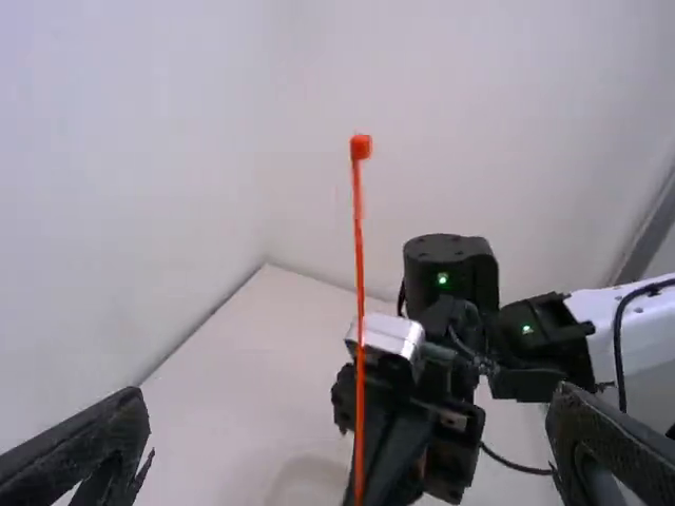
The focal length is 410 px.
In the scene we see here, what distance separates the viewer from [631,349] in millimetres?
309

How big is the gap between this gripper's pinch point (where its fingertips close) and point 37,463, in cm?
5.8

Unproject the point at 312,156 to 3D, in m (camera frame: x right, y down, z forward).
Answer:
(-0.078, -0.230, 0.944)

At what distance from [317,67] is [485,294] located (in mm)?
719

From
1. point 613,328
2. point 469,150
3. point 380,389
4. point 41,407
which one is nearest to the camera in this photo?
point 380,389

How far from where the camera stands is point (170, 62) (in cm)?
53.0

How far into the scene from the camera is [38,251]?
0.416 metres

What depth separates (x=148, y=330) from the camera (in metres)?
0.646

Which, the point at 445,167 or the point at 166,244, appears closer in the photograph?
the point at 166,244

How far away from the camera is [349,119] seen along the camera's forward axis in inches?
35.15

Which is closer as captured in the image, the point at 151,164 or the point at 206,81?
the point at 151,164

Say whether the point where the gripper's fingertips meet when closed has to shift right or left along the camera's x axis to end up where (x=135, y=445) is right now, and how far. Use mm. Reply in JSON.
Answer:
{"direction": "left", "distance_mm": 47}

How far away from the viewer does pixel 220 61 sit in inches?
25.22

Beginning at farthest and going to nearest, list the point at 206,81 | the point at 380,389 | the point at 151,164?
the point at 206,81, the point at 151,164, the point at 380,389

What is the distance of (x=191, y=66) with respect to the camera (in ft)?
1.883

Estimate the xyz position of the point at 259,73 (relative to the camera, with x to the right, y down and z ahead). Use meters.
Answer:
(-0.164, -0.349, 0.777)

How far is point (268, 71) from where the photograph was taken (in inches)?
31.91

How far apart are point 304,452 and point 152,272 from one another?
0.346 m

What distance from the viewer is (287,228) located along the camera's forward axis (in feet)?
3.382

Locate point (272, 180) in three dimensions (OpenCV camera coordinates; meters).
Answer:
(-0.177, -0.183, 0.986)

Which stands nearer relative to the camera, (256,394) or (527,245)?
(256,394)

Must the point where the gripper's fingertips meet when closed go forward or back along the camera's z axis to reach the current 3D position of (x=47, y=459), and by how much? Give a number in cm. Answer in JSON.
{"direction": "back", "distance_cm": 3.1}

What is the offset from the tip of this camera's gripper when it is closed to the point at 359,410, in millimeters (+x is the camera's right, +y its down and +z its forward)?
(7, 57, 151)

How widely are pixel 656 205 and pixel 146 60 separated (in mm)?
909

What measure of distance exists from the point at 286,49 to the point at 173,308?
1.877ft

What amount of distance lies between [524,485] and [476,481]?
0.082 metres

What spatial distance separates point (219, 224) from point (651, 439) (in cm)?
78.1
